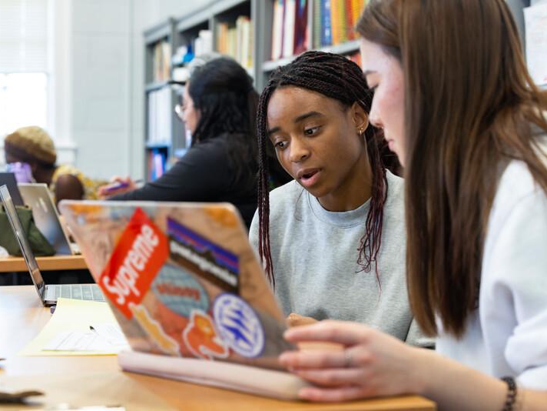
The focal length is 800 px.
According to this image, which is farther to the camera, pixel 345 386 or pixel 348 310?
pixel 348 310

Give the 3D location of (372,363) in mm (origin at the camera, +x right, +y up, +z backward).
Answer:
(89, -142, -723)

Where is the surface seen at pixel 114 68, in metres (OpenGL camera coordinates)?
(-1.11, 0.96, -5.64)

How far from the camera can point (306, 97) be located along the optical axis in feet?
4.89

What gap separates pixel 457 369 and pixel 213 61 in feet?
7.06

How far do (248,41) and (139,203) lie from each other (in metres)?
3.24

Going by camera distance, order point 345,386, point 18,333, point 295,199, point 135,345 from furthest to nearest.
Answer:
point 295,199 → point 18,333 → point 135,345 → point 345,386

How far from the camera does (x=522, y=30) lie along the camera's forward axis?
7.25ft

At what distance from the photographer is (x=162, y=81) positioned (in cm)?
526

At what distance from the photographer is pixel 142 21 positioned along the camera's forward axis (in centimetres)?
567

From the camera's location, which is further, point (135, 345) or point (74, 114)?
point (74, 114)

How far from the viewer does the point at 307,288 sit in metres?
1.48

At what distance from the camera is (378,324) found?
139 centimetres

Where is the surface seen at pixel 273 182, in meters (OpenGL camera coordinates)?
(0.00, 0.07, -2.33)

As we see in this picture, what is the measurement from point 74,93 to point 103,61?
0.31 meters

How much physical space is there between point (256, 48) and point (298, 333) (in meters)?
3.14

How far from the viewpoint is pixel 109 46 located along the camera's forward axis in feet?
18.5

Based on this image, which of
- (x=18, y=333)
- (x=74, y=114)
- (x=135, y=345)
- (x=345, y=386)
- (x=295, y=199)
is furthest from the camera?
(x=74, y=114)

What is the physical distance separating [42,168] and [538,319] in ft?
10.5

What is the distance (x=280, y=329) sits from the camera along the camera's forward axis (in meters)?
0.73

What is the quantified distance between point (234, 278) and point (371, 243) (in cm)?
75

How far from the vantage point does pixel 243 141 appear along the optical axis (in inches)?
108

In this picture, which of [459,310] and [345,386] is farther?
[459,310]
